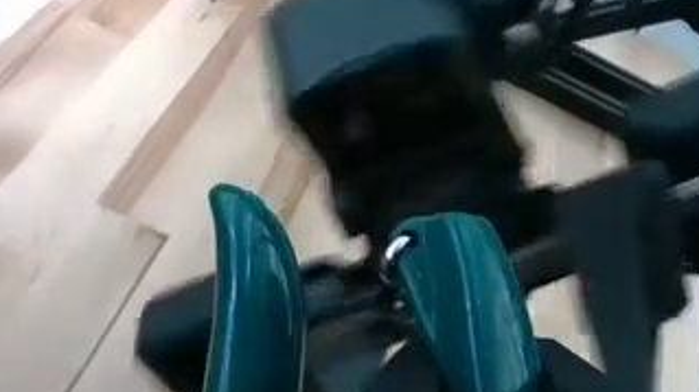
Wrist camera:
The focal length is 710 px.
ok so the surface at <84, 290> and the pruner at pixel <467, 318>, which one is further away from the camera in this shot The surface at <84, 290>
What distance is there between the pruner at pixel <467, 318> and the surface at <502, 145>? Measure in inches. 5.4 inches
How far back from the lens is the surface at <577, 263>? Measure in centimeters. 19.7 centimeters
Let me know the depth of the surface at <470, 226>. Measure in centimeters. 9.6 centimeters
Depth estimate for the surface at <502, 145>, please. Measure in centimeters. 21.7 centimeters
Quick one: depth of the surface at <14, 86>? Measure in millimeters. 484 millimeters
